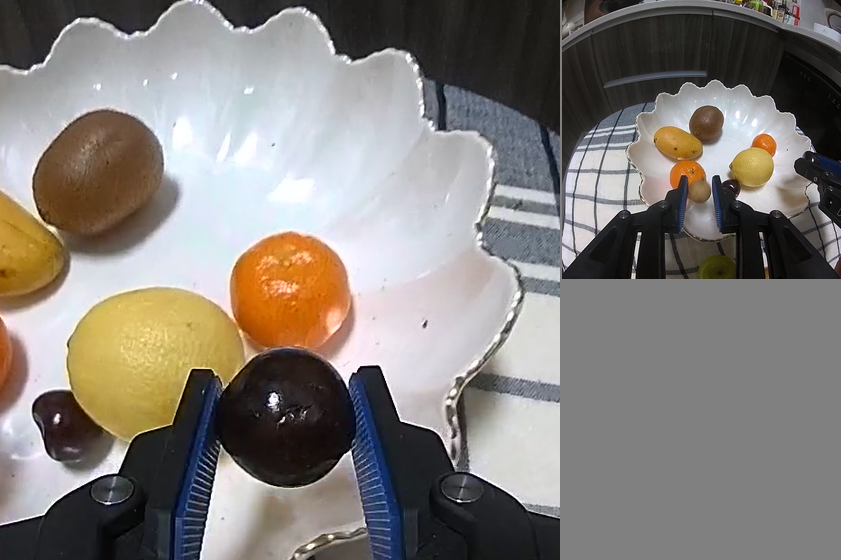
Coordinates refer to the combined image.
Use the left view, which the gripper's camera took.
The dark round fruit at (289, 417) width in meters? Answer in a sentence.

The real-world width of the dark round fruit at (289, 417) is close to 0.028 m.

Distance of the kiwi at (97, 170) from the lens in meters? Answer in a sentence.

The distance from the camera to the kiwi at (97, 170) is 0.231 m.

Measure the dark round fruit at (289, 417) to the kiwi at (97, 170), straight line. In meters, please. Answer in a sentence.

The estimated distance from the kiwi at (97, 170) to the dark round fruit at (289, 417) is 0.163 m.

